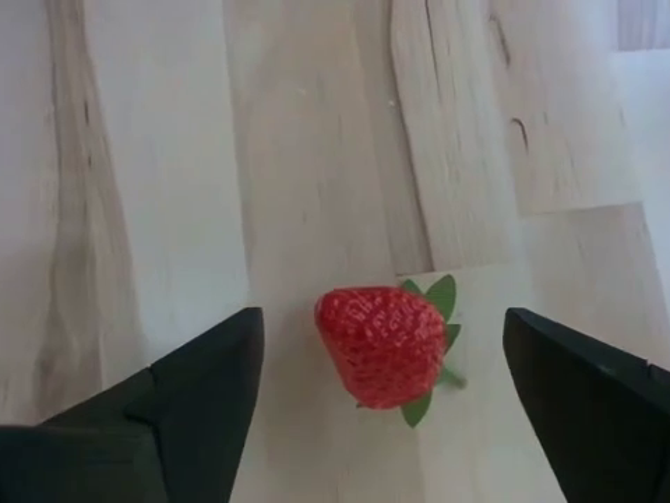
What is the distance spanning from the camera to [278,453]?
13.2cm

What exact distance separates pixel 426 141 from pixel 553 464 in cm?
10.0

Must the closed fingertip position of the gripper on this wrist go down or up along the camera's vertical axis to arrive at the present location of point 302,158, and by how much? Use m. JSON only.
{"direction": "up", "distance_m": 0.048}

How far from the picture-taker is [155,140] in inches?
5.68

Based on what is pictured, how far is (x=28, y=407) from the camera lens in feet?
0.429

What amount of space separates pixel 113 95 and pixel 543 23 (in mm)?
148

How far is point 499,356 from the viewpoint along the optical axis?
139 mm

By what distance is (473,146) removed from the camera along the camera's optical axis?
14.9 centimetres

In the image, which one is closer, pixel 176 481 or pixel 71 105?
pixel 176 481

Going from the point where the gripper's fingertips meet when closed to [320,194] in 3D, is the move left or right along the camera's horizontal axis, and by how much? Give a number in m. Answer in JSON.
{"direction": "left", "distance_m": 0.020}

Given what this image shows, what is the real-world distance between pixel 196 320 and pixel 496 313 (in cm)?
9.1

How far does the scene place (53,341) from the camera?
13.4 cm

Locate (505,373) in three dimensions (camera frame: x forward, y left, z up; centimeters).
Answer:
(13.8, -5.3, -3.8)

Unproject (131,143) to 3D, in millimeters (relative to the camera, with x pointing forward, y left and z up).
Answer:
(144, 63, 34)

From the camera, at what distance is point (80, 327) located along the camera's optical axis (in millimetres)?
135

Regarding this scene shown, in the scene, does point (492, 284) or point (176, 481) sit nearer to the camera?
point (176, 481)

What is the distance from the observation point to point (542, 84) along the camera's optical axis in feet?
0.504

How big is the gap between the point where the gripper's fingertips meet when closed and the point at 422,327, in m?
0.008

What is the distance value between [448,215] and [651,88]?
0.089m

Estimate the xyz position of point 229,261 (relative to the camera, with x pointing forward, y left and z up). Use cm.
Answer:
(13.9, 3.2, -0.3)

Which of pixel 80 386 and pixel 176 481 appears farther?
pixel 80 386

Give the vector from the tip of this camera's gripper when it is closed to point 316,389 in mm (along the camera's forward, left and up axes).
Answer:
(26, 21, -22)

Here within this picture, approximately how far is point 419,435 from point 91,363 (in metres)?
0.097

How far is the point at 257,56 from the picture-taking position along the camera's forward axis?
150 millimetres

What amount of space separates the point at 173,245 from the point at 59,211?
0.036 meters
